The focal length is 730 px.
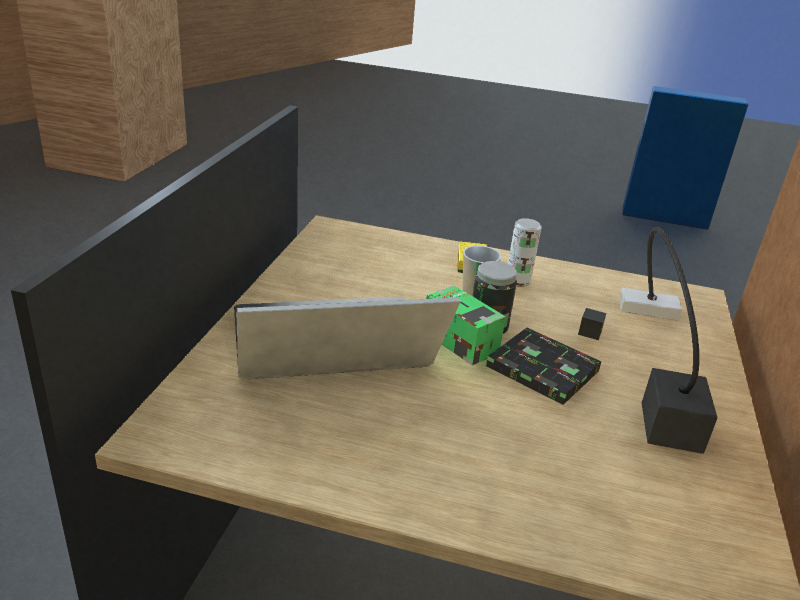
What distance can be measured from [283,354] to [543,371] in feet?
1.41

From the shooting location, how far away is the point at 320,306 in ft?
3.39

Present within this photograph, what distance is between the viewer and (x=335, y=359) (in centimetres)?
117.1

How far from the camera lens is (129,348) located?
1141 mm

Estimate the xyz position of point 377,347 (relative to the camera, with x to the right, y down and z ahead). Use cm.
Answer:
(-3.6, 7.5, 115.9)

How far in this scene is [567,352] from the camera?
1278mm

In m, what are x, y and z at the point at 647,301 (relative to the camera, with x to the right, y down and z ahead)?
(0.488, 0.003, 1.450)

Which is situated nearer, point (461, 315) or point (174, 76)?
point (461, 315)

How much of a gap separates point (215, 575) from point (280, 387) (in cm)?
67.0

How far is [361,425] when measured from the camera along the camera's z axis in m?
1.10

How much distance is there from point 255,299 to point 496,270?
456 millimetres

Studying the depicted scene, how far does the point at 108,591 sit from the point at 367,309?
669 mm

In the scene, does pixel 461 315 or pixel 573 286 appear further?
pixel 573 286

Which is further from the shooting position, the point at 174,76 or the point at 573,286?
the point at 174,76

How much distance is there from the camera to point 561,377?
121.2 centimetres

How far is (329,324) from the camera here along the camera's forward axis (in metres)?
1.07

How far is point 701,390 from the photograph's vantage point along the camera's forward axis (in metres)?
1.12

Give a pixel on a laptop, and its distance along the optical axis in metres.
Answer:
[339,335], 1.106 metres
